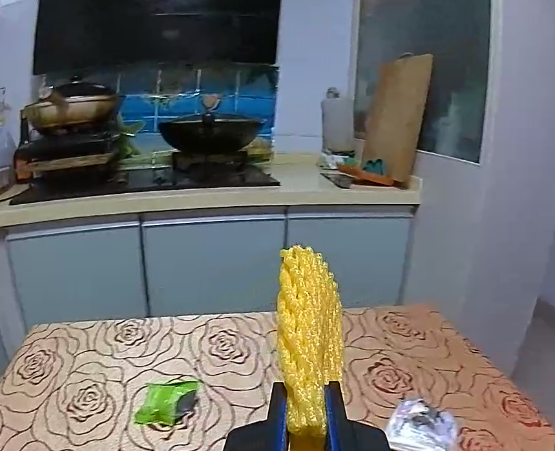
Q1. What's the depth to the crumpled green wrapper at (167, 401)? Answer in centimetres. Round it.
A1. Estimated at 35 centimetres.

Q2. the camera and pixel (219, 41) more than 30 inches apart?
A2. yes

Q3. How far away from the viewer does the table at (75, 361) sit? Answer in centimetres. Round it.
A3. The table at (75, 361) sits about 44 centimetres away.

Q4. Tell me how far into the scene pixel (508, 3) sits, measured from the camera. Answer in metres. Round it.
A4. About 0.71 metres.

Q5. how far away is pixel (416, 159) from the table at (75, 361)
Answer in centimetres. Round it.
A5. It's about 100 centimetres.

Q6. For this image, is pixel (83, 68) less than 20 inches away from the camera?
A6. no

